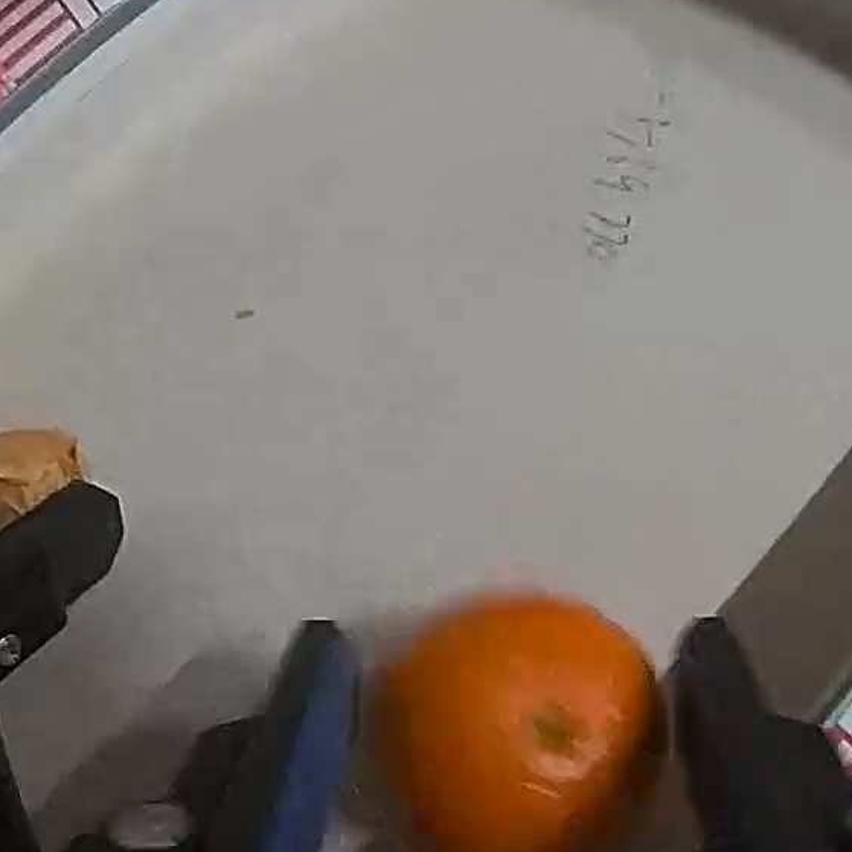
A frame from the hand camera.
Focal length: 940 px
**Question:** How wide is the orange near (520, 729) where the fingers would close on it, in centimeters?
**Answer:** That'd be about 3.8 centimeters.

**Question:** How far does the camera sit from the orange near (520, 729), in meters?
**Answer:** That's 0.113 meters.

